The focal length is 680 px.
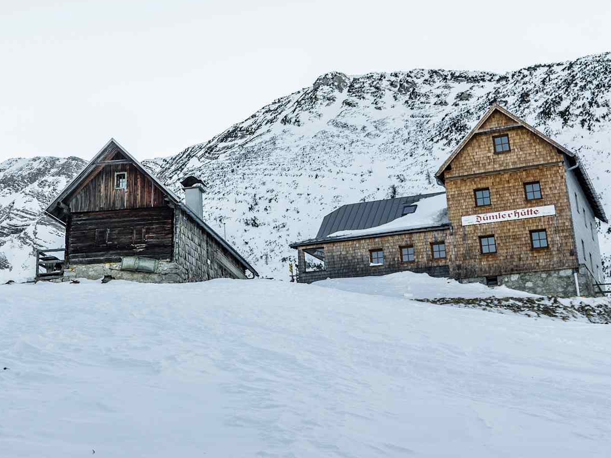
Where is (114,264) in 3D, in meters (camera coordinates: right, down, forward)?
(-7.80, 1.45, 27.78)

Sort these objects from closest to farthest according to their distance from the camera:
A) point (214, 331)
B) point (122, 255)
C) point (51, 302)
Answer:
point (214, 331)
point (51, 302)
point (122, 255)

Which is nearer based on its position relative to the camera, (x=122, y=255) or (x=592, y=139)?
(x=122, y=255)

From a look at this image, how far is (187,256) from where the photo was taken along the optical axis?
97.0ft

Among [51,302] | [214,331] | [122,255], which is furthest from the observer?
[122,255]

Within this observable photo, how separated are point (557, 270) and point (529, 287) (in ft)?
4.20

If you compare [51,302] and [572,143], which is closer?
[51,302]

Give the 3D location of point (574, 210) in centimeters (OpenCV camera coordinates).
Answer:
(1112, -76, 2858)

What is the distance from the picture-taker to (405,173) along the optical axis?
75507 mm

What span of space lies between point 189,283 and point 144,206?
15.5ft

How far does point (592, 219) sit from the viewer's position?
114ft

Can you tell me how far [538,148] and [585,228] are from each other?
499cm

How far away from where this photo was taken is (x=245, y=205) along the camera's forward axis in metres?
73.0

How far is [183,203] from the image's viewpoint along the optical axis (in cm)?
2922

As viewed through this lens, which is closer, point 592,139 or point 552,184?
point 552,184

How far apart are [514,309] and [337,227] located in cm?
1194

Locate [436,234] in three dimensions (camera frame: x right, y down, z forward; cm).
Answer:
(561, 26, 2950)

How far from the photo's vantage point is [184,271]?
28.6 meters

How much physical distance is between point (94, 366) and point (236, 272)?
30831mm

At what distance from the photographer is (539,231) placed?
91.4 feet

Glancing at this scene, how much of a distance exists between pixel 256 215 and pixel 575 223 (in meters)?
44.6

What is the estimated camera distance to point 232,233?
65.4 metres

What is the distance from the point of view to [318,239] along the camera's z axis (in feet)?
105
